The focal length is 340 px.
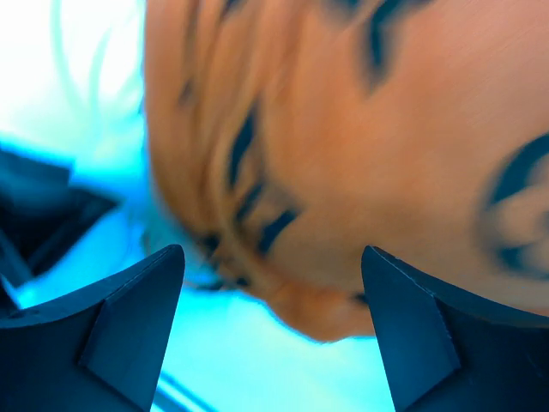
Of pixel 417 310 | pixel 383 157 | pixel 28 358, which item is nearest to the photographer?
pixel 28 358

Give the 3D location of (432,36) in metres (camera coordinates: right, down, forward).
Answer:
(0.057, -0.060, 0.118)

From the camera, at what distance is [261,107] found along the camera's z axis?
0.145 m

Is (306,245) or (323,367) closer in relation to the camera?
(306,245)

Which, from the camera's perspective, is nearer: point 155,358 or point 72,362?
point 72,362

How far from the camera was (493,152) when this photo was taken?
0.123 metres

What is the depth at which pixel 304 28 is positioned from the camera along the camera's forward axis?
0.433ft

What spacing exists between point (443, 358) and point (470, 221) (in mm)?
76

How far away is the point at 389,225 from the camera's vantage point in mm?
142

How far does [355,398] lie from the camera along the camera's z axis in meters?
0.300

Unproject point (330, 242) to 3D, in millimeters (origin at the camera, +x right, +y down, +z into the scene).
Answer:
(27, 17, 155)

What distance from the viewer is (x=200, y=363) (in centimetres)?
35.8

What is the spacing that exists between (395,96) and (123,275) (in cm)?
11.4

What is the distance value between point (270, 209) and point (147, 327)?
0.242 ft

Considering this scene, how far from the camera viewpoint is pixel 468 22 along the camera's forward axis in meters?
0.115

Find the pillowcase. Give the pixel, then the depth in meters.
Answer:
(359, 129), 0.133 meters

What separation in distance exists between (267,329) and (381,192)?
24.4 centimetres

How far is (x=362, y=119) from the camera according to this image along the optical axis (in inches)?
5.19
